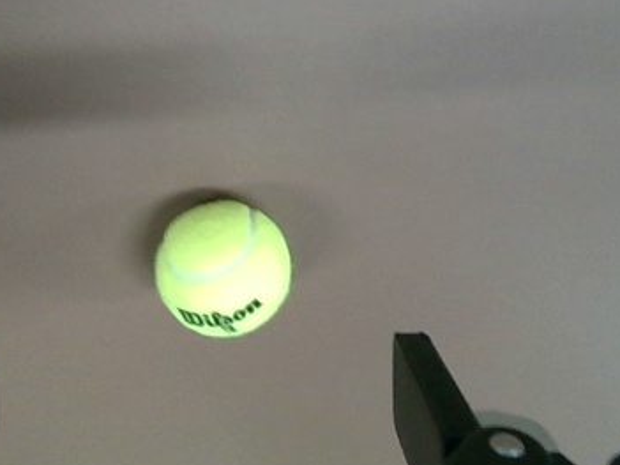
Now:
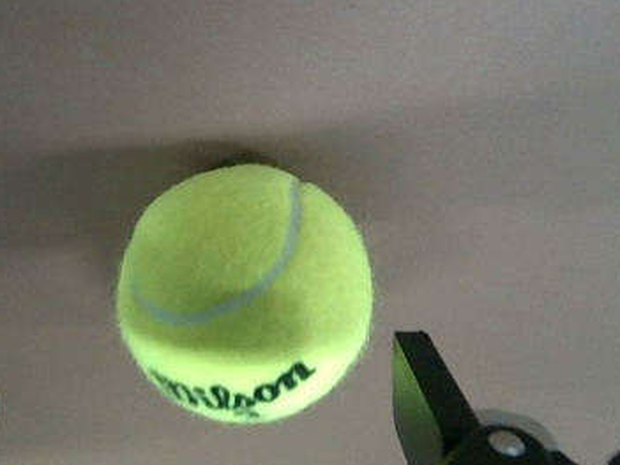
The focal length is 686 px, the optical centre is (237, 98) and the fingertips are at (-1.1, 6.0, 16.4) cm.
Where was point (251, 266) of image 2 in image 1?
[231, 252]
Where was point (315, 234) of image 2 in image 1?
[262, 236]
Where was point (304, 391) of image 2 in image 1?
[257, 315]
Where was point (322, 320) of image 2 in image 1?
[266, 279]
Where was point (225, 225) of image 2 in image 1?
[216, 231]
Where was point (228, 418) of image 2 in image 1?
[218, 333]
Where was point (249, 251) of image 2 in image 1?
[230, 245]
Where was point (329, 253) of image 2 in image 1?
[269, 246]
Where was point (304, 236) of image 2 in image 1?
[257, 237]
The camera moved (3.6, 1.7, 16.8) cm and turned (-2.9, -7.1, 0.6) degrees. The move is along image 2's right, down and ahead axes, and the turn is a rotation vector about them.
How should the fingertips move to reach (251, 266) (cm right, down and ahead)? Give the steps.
Match in image 1: (231, 252)
Lens distortion: small
Without the rotation = (231, 252) rotated by (2.9, 7.1, -0.6) degrees = (317, 216)
Disparity in x = 317 - 251 = 66 px
Pixels from centre = 317 - 237 = 80 px
Depth = (focal length × move right - pixels from centre × move ahead) / disparity = (686 × 3.6 - 80 × 16.8) / 66 = (2469.6 - 1344) / 66 = 1125.6 / 66 = 17.1 cm
Right of the camera = (x - centre x) × depth / focal length = (251 - 237) × 17.1 / 686 = 0.3 cm
Down from the camera = (y - centre y) × depth / focal length = (266 - 98) × 17.1 / 686 = 4.2 cm
Offset = (right, down, depth) - fingertips = (0.3, 4.2, 17.1) - (-1.1, 6.0, 16.4) = (1.4, -1.8, 0.7) cm
If I closed now, would that point be between the fingertips? maybe
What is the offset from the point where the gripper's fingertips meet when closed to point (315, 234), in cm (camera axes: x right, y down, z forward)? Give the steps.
Match in image 1: (262, 236)
Lens distortion: small
Without the rotation = (262, 236) rotated by (2.9, 7.1, -0.6) degrees = (349, 201)
Disparity in x = 349 - 315 = 34 px
Pixels from centre = 349 - 237 = 112 px
Depth = (focal length × move right - pixels from centre × move ahead) / disparity = (686 × 3.6 - 112 × 16.8) / 34 = (2469.6 - 1881.6) / 34 = 588 / 34 = 17.3 cm
Right of the camera = (x - centre x) × depth / focal length = (315 - 237) × 17.3 / 686 = 2.0 cm
Down from the camera = (y - centre y) × depth / focal length = (234 - 98) × 17.3 / 686 = 3.4 cm
Offset = (right, down, depth) - fingertips = (2.0, 3.4, 17.3) - (-1.1, 6.0, 16.4) = (3.1, -2.6, 0.9) cm
If I closed now, would that point be between the fingertips? no
